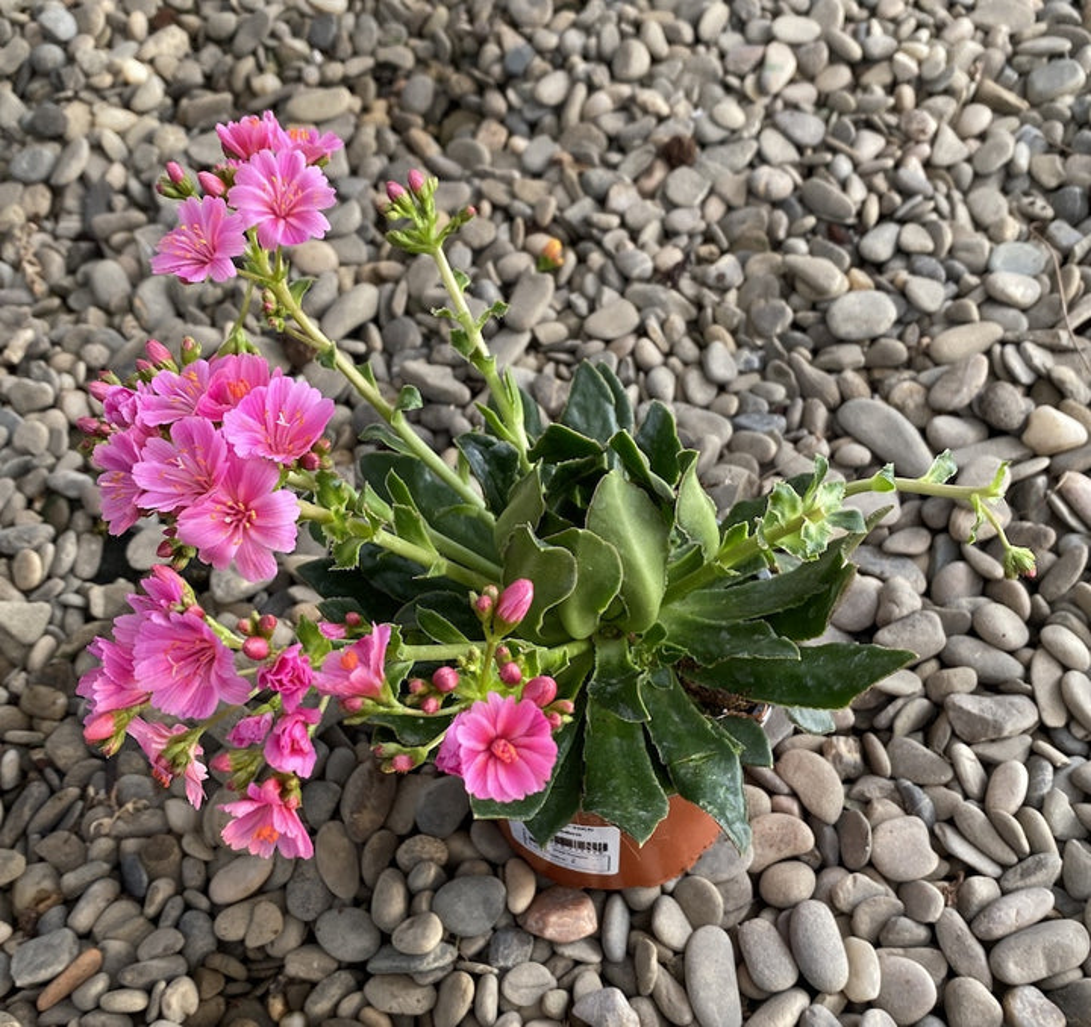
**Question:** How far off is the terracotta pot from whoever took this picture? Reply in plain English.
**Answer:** The terracotta pot appears at a camera distance of 88.1 centimetres.

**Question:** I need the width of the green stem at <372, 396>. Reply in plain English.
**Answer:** The physical width of the green stem at <372, 396> comes out to 0.7 centimetres.

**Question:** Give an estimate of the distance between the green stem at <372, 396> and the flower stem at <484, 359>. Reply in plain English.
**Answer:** The 3D distance between the green stem at <372, 396> and the flower stem at <484, 359> comes to 5.9 centimetres.

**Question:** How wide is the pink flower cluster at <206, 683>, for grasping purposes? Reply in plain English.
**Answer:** Side to side, the width of the pink flower cluster at <206, 683> is about 10.0 centimetres.

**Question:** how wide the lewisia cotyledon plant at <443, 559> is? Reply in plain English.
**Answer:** For the lewisia cotyledon plant at <443, 559>, the width is 36.6 centimetres.

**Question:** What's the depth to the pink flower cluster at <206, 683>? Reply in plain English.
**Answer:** Along the camera's viewing axis, the pink flower cluster at <206, 683> is 69.1 centimetres out.

